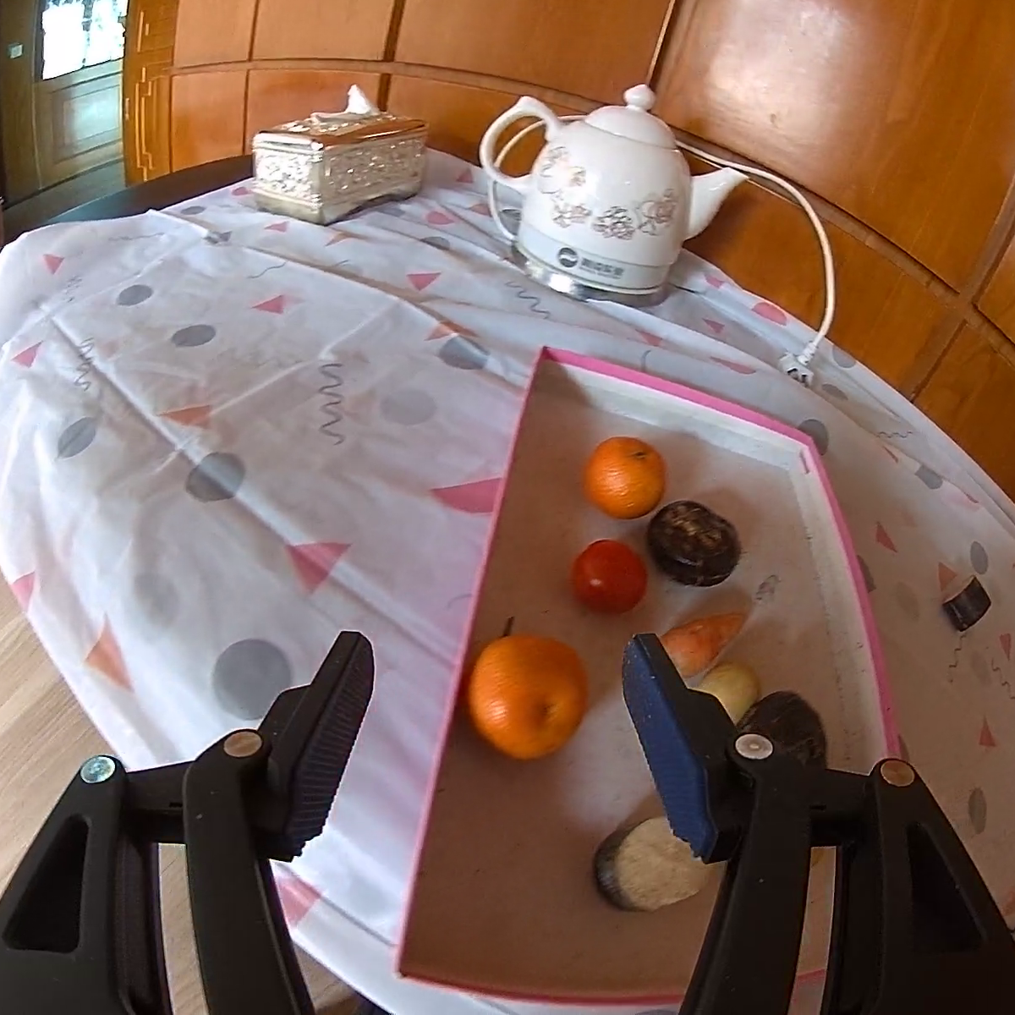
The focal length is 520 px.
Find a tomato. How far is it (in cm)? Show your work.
Location: (608, 575)
Opposite edges: (570, 577), (647, 577)
Size in the image = 647 - 570 = 77 px
Actual size ≈ 3.0 cm
Distance from the camera = focal length * actual size / size in the image = 520 * 3.0 / 77 = 20.3 cm
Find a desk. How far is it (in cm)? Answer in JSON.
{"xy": [203, 390], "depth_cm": 25.2}
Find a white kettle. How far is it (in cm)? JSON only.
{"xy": [605, 202], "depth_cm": 34.9}
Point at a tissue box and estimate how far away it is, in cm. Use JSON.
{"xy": [339, 167], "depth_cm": 40.5}
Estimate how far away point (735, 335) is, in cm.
42.7
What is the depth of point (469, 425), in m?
0.273
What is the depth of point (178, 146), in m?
0.829
